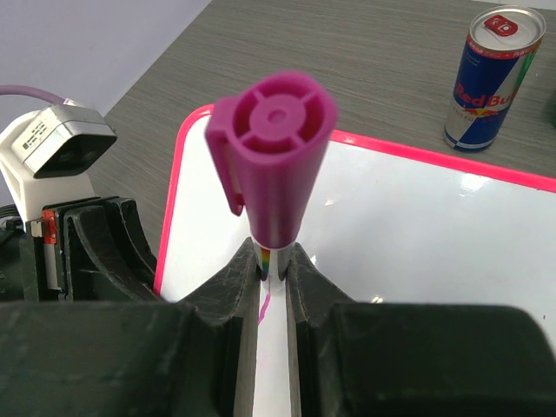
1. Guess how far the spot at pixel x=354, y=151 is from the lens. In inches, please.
approx. 6.7 in
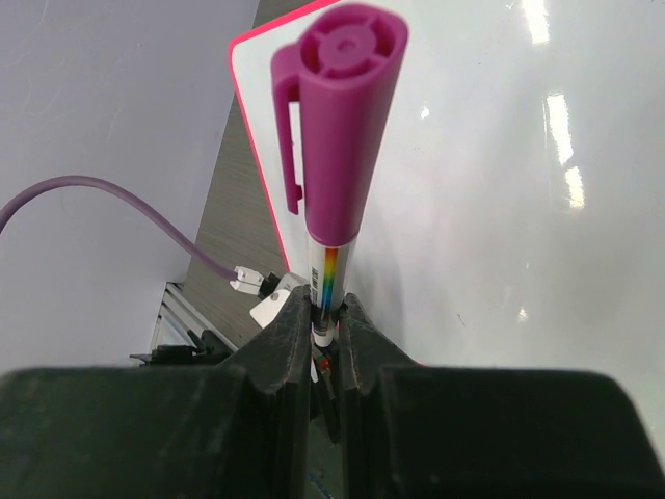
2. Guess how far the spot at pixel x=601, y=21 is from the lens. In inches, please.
approx. 6.9 in
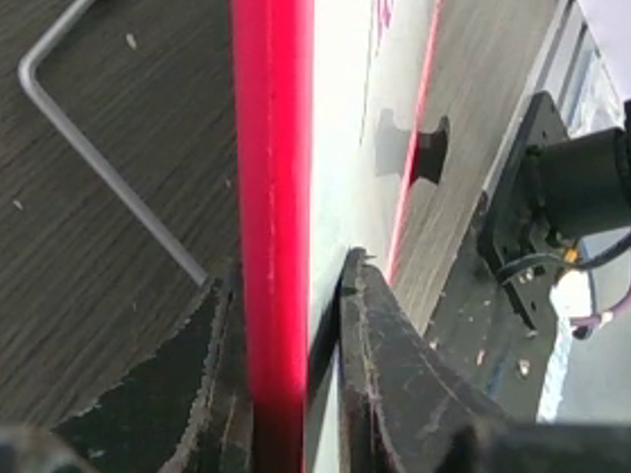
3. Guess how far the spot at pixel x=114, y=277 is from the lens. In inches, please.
approx. 10.8 in
